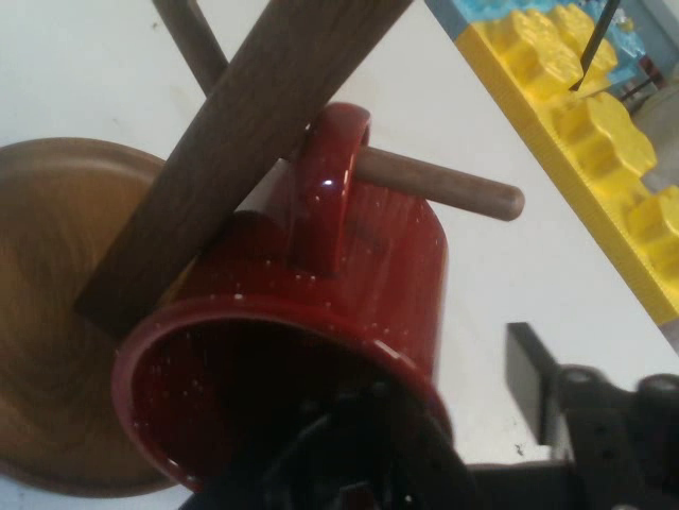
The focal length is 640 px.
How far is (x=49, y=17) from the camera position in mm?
325

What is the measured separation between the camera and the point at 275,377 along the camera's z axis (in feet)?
0.683

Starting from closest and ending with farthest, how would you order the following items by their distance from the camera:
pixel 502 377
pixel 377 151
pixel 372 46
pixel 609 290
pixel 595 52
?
pixel 372 46, pixel 377 151, pixel 502 377, pixel 609 290, pixel 595 52

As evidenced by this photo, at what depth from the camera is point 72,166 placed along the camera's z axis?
26.7cm

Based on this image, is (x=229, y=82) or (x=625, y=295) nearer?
(x=229, y=82)

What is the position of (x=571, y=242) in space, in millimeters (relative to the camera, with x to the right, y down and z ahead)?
(193, -10, 540)

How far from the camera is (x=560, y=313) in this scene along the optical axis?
1.562 ft

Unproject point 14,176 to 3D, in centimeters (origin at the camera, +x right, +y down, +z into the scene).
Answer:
(-12.6, -3.0, 25.1)

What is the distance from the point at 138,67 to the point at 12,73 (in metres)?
0.067

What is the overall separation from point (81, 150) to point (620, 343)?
0.419 metres

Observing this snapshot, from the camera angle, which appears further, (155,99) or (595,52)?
(595,52)

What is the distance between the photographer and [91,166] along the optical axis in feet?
0.892

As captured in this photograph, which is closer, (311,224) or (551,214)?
(311,224)

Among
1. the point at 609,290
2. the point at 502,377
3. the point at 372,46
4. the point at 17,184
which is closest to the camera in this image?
the point at 372,46

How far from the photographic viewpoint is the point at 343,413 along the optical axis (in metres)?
0.126

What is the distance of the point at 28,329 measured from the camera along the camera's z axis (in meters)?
0.229

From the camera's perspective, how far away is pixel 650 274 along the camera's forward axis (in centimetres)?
83.5

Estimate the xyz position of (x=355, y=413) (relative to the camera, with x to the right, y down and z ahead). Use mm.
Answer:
(3, 32, 128)

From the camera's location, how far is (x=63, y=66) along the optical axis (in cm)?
31.5

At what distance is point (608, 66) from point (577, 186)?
13.30 inches

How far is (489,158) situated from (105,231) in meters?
0.348

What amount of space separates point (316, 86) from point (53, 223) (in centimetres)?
14.9

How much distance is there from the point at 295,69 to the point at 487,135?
42.0 centimetres
